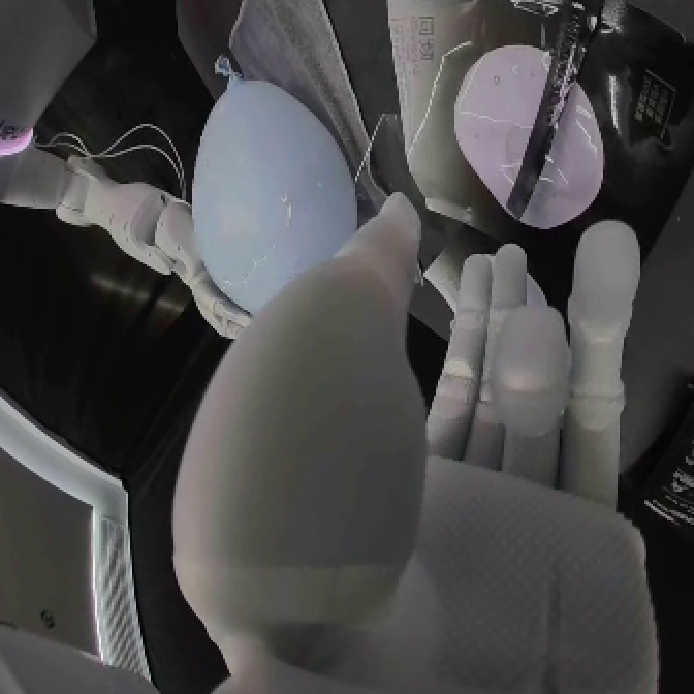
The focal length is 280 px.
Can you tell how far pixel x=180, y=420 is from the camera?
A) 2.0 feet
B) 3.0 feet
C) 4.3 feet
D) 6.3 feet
C)
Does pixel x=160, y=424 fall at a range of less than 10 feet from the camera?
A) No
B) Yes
B)
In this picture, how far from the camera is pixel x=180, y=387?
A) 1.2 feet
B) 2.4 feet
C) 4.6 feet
C)
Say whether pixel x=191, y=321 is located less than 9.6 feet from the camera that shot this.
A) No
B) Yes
B)
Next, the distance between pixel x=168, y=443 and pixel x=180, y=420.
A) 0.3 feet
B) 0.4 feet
B)
